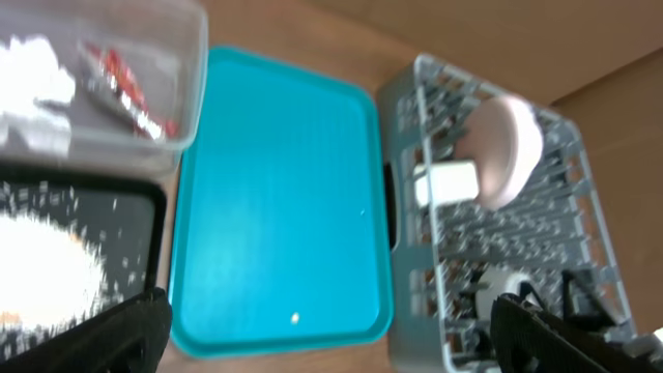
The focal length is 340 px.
Looking through the camera, the spot at pixel (x=436, y=279) is about 44.7 cm away.
Seen from the camera, the spot at pixel (x=189, y=165) lies at a depth of 42.4 cm.
The Euclidean distance from the spot at pixel (x=97, y=346) to the spot at pixel (x=594, y=72) measures 112.1 cm.
The z-distance from the camera to the spot at pixel (x=178, y=60) is 45.9 cm.
